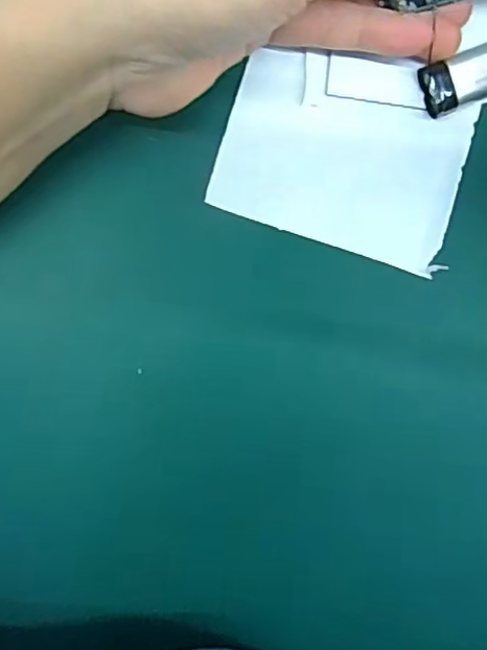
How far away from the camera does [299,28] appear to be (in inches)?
7.23

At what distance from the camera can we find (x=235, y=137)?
0.654 ft

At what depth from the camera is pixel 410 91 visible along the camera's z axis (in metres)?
0.201

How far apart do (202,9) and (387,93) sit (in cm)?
8.7

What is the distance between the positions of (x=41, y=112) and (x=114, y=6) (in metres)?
0.034

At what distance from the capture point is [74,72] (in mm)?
145

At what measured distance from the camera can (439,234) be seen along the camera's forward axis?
20.4cm

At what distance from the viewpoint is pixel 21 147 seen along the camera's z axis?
160 millimetres

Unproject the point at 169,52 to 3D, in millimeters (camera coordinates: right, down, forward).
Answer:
(-18, -66, 146)

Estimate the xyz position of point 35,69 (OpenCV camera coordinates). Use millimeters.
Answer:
(-47, -58, 140)

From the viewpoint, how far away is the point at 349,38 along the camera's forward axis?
183 mm

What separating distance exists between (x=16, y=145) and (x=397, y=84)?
12.3 cm

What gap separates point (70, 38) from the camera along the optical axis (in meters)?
0.137

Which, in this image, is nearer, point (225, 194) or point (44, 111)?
point (44, 111)

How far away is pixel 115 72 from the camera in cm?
15.2

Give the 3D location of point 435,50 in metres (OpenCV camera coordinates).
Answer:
(0.061, -0.088, 0.187)

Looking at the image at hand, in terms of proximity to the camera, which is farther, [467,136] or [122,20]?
[467,136]

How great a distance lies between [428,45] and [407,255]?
68mm

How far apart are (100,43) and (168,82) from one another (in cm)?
2.8

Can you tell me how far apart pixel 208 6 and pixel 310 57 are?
71 mm
